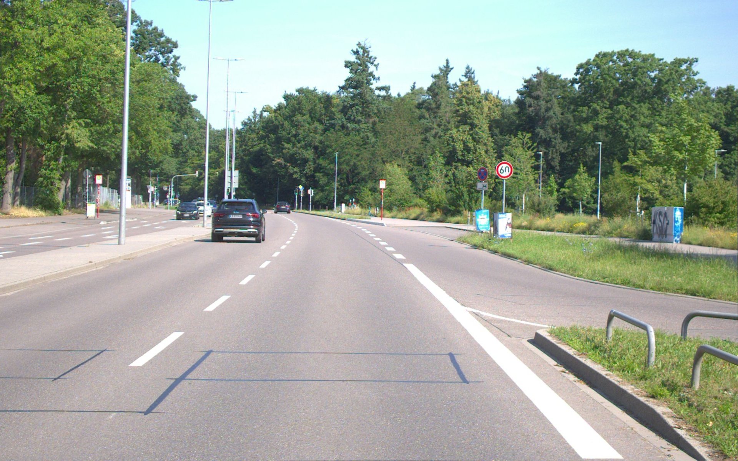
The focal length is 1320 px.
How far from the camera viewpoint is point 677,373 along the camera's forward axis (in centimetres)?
1129

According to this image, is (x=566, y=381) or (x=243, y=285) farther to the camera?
(x=243, y=285)

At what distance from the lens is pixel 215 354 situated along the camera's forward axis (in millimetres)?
13184

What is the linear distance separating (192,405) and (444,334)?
5.76 meters

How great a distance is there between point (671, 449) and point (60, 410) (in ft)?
14.2

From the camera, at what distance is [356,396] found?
1052 centimetres

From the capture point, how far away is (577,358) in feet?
41.3

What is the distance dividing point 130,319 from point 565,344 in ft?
19.6

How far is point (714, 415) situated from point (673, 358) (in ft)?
9.08

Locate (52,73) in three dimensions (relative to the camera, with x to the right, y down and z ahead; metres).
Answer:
(-18.50, -8.90, 77.64)

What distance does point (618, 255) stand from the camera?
32478 millimetres

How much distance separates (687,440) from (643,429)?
24.8 inches

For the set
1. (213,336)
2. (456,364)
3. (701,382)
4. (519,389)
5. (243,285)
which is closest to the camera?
(701,382)

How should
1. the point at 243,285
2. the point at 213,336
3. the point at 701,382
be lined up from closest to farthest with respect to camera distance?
the point at 701,382 → the point at 213,336 → the point at 243,285

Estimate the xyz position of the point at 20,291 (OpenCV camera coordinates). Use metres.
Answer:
(-5.55, 1.05, 21.10)

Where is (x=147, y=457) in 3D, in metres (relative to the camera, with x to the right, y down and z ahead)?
(-1.32, 1.39, 7.94)

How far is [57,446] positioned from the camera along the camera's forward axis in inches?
323

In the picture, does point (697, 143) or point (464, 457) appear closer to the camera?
point (464, 457)

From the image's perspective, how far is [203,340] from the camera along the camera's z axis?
46.9 ft

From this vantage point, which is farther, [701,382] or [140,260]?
[140,260]

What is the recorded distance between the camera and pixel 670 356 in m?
11.8

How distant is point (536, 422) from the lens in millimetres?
9339

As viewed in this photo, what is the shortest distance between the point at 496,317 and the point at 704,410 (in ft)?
27.8
